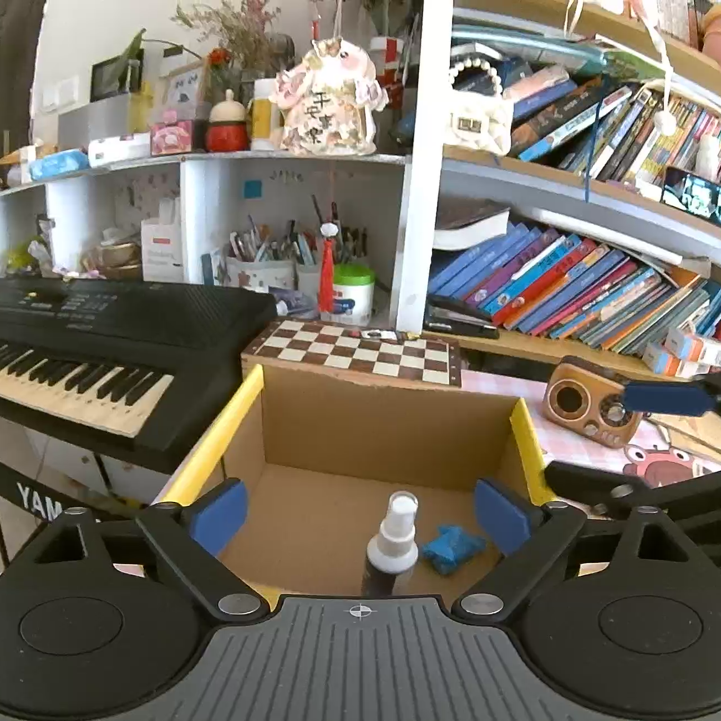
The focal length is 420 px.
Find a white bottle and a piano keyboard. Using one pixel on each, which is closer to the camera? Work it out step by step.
White bottle: at (393, 552), depth ≈ 24.0 cm
Piano keyboard: at (112, 399), depth ≈ 46.7 cm
Comparison: 24.0 < 46.7
Closer to the camera: white bottle
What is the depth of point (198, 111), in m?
0.58
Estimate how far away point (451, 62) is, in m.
0.46
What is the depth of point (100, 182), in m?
0.81
